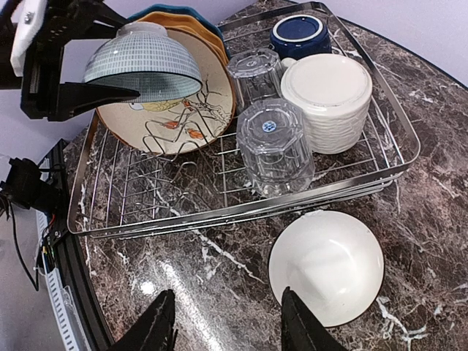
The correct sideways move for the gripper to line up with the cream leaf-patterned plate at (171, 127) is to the left.
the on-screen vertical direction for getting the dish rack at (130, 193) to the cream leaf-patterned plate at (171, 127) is up
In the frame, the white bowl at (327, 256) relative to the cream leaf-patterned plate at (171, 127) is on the right.
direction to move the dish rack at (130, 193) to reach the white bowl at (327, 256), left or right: right
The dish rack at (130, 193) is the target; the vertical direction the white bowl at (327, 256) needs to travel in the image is up.
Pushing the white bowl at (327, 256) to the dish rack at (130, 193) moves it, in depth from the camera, farther
